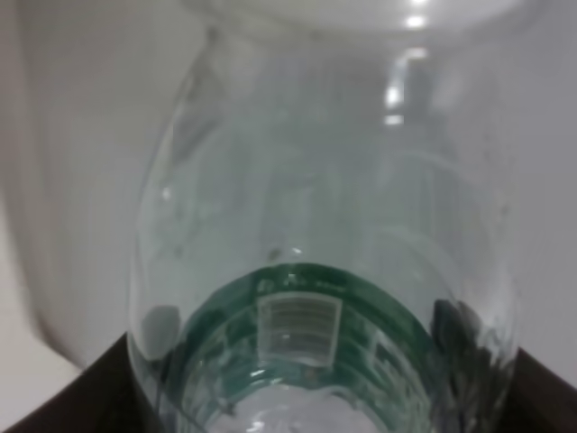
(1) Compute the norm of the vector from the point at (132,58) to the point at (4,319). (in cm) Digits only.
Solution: 15.2
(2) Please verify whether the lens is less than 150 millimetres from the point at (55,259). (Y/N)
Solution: N
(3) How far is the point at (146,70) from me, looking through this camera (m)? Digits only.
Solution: 0.270
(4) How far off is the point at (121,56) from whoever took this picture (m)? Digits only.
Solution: 0.265
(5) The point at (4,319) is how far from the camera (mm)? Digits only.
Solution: 290
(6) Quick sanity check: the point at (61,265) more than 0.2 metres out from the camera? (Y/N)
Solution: Y
